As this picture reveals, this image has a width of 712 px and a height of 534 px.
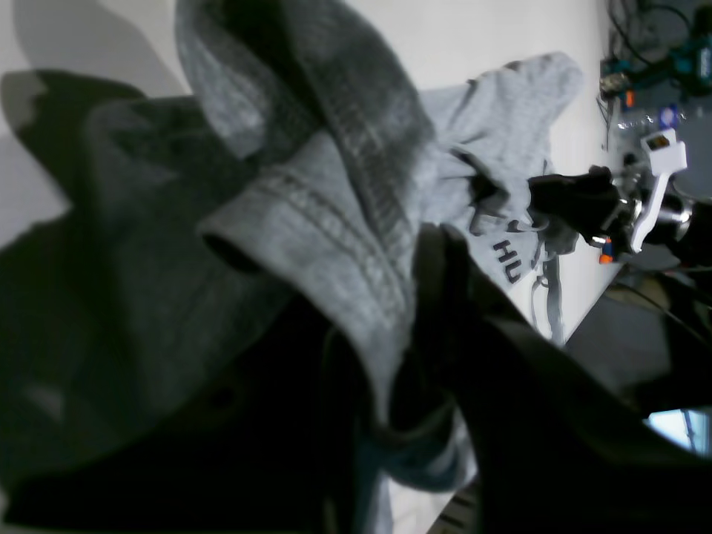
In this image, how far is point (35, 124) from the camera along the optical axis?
0.125 m

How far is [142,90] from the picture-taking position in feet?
0.470

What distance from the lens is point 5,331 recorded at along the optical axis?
0.393 feet

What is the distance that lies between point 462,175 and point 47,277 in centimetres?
25.3

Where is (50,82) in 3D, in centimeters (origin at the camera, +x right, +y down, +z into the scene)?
(-8.8, -5.4, 12.7)

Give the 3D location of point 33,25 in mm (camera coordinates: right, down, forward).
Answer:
(-92, -70, 126)

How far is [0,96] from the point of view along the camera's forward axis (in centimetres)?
11.9

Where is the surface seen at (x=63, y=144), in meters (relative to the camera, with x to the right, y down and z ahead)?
(-0.084, -0.036, 0.126)

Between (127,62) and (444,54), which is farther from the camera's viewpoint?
(444,54)

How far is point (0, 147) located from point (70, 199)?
0.021 metres

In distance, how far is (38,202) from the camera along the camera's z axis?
125mm

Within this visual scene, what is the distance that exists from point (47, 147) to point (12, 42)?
0.029 m

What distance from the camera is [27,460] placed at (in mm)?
122

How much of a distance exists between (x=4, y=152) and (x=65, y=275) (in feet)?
0.121

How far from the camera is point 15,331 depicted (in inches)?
4.69

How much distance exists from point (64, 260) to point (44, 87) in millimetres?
51

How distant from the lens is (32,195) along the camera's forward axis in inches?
4.91

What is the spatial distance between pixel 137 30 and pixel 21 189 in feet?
0.209

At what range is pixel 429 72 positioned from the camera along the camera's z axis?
27.4cm
